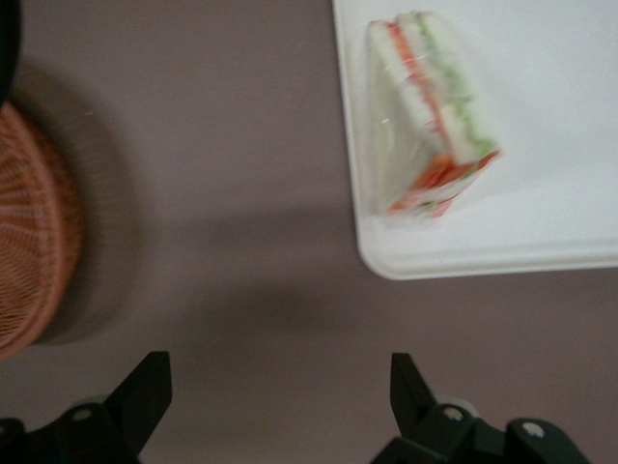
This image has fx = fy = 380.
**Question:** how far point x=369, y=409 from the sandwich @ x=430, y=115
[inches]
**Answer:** 10.9

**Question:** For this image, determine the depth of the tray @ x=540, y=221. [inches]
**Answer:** 11.5

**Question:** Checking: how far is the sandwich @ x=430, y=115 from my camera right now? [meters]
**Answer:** 0.220

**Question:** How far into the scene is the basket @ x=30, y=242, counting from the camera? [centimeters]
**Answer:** 35.6

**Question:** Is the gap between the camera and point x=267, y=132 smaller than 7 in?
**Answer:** No

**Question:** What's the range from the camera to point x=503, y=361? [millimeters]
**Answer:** 325

